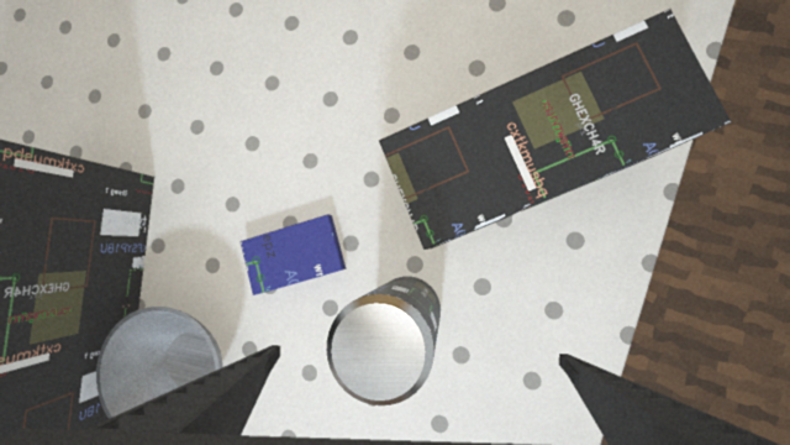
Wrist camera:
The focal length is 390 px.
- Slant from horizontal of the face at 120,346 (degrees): 63
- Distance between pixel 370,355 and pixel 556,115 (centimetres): 17.0
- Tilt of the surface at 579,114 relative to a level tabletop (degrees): 0
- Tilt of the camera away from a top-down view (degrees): 9
